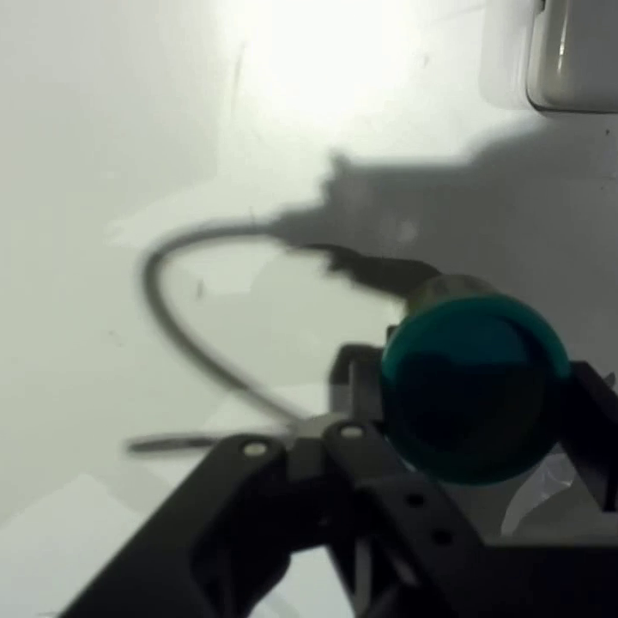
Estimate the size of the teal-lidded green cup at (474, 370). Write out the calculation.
True size ≈ 5.2 cm
Opposite edges: (452, 482), (491, 287)
Size in pixels = √((491 − 452)² + (482 − 287)²) = 199 px
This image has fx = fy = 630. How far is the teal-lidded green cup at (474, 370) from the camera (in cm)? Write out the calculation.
Depth = focal length × true size ÷ size in pixels = 630 × 5.2 ÷ 199 = 16.5 cm
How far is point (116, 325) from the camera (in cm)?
24.9
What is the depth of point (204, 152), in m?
0.227
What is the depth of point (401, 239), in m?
0.231
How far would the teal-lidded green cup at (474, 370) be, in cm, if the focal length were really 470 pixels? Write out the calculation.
Depth = focal length × true size ÷ size in pixels = 470 × 5.2 ÷ 199 = 12.3 cm
